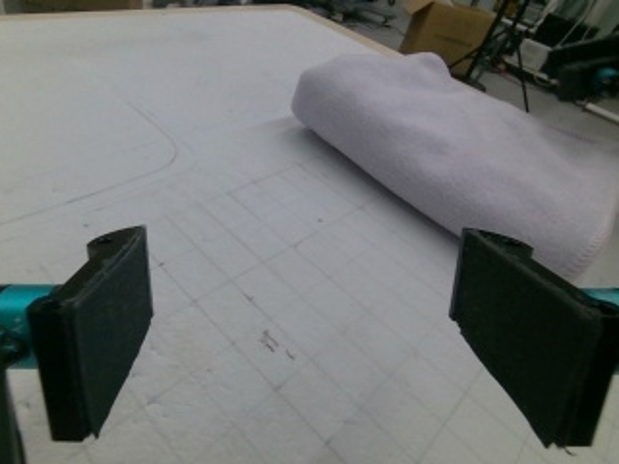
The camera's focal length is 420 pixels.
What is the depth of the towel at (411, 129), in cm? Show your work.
Actual span ≈ 18.6 cm
Edges: (298, 82), (613, 215)
Span in the image = √((613 − 298)² + (215 − 82)²) = 342 px
Distance from the camera = focal length × actual span / span in the image = 420 × 18.6 / 342 = 22.8 cm
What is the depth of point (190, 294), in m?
0.17
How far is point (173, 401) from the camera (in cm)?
13.8
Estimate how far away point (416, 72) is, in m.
0.32
